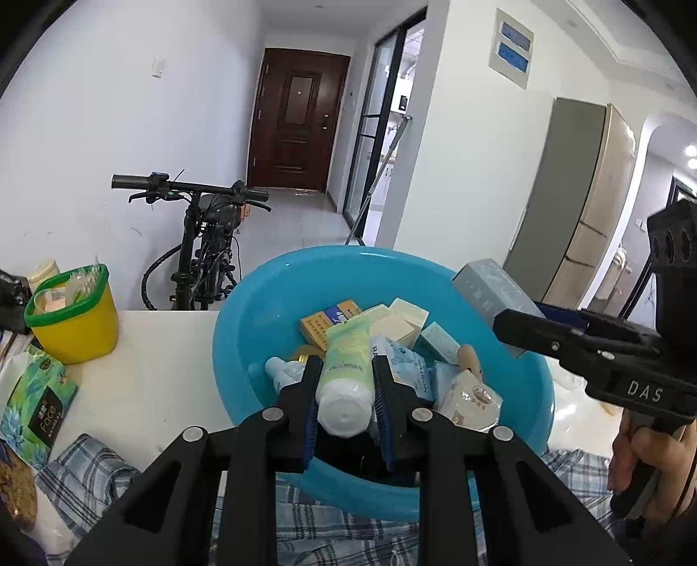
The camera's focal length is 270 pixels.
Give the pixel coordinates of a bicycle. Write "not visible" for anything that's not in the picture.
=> (204, 244)
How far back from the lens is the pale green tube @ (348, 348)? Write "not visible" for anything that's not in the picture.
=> 12.1cm
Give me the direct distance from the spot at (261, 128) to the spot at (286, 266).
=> 381.2cm
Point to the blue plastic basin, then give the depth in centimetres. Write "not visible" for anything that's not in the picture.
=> (244, 313), 23.2cm
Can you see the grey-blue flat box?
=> Yep
